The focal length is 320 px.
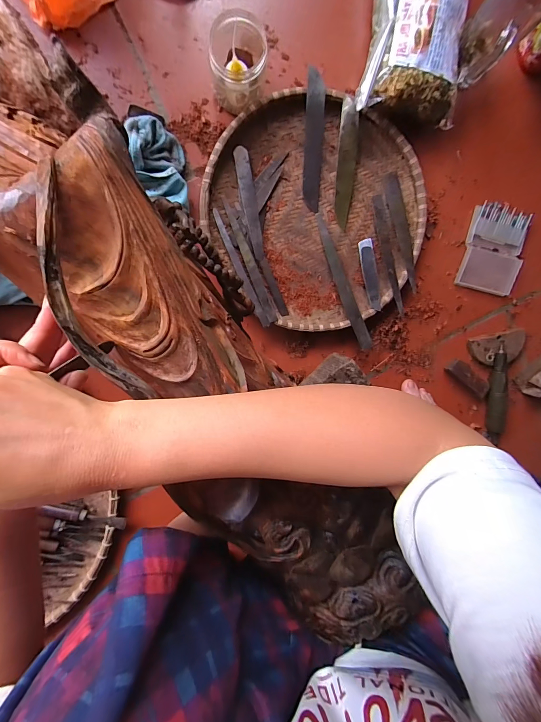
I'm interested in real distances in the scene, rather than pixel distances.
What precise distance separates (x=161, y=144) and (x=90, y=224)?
0.308 meters

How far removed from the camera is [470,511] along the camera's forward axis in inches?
7.18

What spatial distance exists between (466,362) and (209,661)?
0.547 meters

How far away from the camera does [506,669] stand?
145 millimetres

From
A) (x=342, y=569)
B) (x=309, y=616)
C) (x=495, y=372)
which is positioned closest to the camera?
(x=342, y=569)

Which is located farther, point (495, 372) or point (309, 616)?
point (495, 372)

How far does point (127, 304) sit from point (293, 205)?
0.359 m

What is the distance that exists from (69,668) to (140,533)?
77 mm

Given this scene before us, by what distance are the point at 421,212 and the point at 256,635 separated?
58.7 centimetres

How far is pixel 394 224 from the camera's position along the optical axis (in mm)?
512

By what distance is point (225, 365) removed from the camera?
259 mm

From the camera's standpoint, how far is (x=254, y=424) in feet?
0.643

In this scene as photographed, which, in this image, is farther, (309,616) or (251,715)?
(309,616)

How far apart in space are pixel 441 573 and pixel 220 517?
15.8 centimetres

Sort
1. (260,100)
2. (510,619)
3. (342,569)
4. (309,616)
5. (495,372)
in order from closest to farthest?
(510,619) → (342,569) → (309,616) → (260,100) → (495,372)

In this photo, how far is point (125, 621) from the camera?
0.177 metres

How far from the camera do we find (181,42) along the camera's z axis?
0.445 m

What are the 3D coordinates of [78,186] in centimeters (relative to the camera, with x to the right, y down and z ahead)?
(-12.7, -11.5, 20.3)

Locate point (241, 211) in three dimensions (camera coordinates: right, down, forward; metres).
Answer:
(-0.044, -0.224, 0.474)

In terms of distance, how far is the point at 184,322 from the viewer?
0.244 m

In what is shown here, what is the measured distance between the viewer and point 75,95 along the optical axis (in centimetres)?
21.7

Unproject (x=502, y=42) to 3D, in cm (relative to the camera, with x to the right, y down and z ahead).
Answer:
(29.0, -40.0, 40.5)
